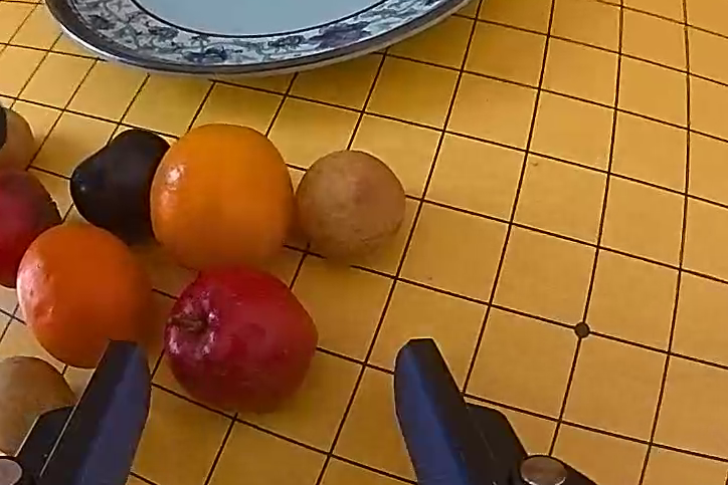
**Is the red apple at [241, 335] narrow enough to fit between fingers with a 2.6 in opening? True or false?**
True.

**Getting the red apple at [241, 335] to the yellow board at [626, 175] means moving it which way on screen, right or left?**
Right.

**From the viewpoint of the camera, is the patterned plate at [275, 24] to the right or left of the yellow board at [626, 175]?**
Left.

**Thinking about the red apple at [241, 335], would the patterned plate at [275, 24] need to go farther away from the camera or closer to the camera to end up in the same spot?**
Closer.

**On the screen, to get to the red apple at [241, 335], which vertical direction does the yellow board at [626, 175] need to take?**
Down.

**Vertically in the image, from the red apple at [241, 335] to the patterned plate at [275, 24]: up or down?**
Up.

